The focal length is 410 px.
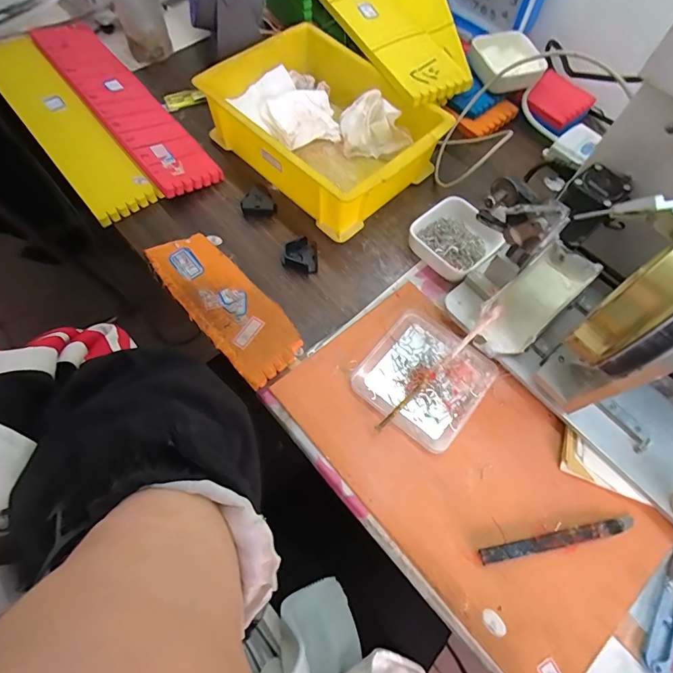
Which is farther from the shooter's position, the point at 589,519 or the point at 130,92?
the point at 130,92

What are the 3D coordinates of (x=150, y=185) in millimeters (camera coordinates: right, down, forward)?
(-213, -172, 469)

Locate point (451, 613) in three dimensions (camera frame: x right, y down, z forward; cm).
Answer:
(8.9, 21.4, 31.4)

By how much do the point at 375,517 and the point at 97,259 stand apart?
1.098m

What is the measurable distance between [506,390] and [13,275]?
1238mm

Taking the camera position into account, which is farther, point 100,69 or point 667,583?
point 100,69

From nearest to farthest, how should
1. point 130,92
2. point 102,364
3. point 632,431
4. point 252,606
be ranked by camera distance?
point 252,606 → point 102,364 → point 632,431 → point 130,92

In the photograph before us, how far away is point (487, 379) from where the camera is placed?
390 millimetres

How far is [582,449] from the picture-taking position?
0.361 m

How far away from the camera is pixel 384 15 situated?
0.517m

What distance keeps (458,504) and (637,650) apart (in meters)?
0.158

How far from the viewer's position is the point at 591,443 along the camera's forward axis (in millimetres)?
364

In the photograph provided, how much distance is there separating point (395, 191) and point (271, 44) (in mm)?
240

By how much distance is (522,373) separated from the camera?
381 millimetres

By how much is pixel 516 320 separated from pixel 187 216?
38.2cm

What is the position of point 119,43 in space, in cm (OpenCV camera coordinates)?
(-32.6, -44.0, 61.8)

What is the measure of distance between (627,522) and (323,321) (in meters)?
0.317

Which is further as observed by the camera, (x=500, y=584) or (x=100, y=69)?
(x=100, y=69)

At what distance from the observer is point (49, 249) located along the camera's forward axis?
1038mm

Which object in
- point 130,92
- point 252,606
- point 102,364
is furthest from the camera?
point 130,92

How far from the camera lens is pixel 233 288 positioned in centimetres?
41.5

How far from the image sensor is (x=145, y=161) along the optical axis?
1.542 feet

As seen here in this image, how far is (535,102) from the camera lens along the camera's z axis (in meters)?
0.546
